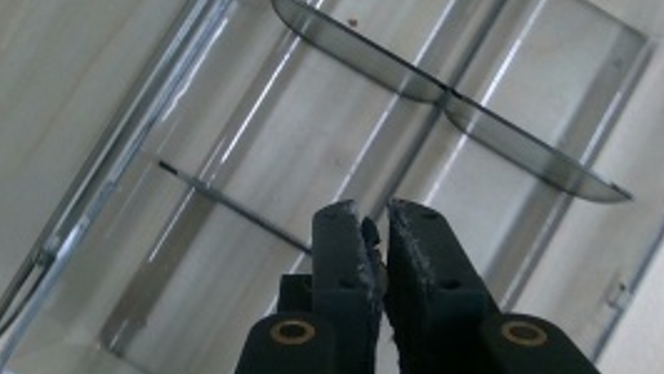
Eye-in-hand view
From where this photo was taken, how far away is the open box near (570, 73)? In centimeters, please. Roughly is fine.
18 centimetres
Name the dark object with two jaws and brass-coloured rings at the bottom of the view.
A robot gripper
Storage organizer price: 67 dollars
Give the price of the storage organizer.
67 dollars
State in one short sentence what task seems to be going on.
A robot gripper seems to be reaching into or over a clear divided container.
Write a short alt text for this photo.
Black gripper above a clear compartment box
